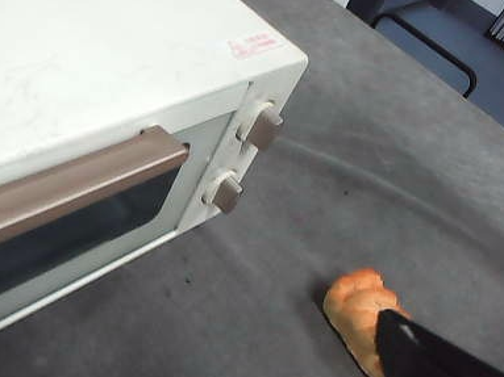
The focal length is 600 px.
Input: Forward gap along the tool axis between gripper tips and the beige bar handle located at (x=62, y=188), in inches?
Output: 6.4 inches
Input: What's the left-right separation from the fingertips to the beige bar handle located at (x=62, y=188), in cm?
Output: 5.4 centimeters left
